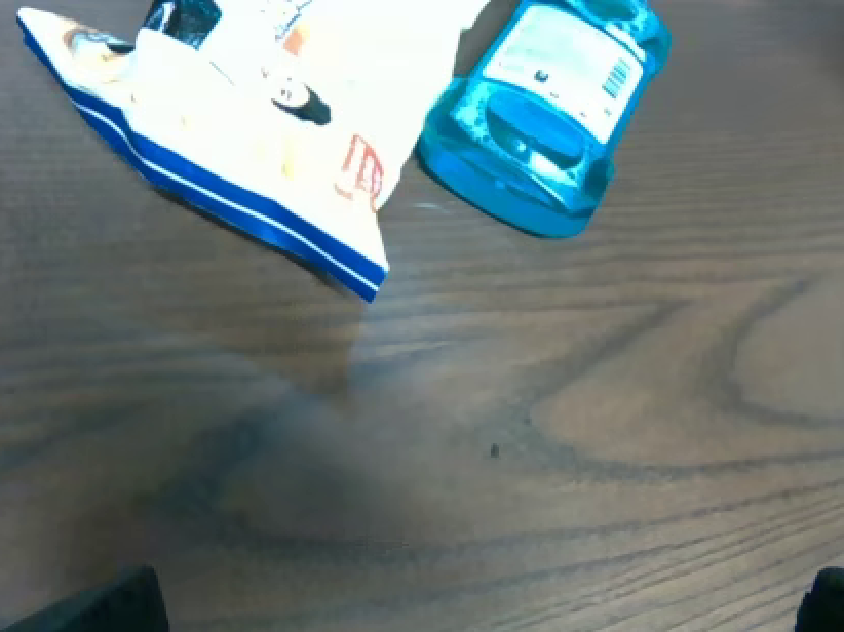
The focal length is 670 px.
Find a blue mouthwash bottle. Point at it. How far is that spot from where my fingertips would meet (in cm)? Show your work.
Where the fingertips would meet: at (473, 607), depth: about 9.5 cm
Blue mouthwash bottle: at (526, 122), depth: about 26.0 cm
Forward = object depth - fingertip depth = 26.0 - 9.5 = 16.5 cm
Right of the fingertips: about 1.9 cm
Down from the fingertips: about -13.1 cm
Straight-line distance = sqrt(forward^2 + right^2 + down^2) = sqrt(16.5^2 + 1.9^2 + (-13.1)^2) = 21.2 cm
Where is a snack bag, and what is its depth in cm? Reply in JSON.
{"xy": [261, 101], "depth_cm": 20.4}
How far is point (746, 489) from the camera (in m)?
0.264
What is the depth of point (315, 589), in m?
0.204
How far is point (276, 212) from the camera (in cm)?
21.0
